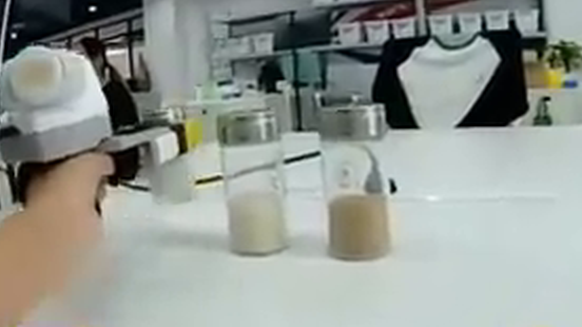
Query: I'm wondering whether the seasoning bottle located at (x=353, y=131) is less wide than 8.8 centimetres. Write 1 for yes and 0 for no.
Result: 1
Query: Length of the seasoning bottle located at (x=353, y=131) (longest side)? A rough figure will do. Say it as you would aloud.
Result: Twelve centimetres
